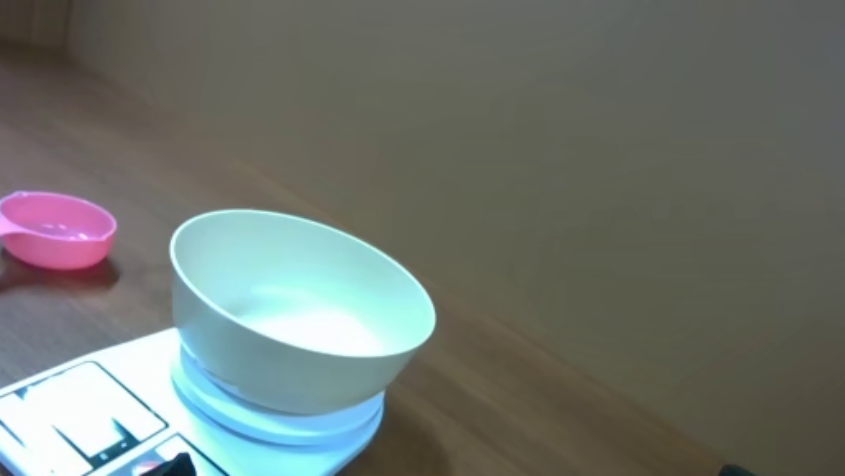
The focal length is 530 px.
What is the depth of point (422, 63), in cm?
62.5
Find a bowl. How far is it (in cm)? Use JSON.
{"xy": [306, 314], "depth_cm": 39.9}
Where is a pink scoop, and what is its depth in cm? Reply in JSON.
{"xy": [54, 228], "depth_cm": 41.1}
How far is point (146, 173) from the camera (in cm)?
60.2
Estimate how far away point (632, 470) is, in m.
0.495
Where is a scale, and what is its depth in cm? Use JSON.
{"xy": [102, 417], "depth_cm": 27.9}
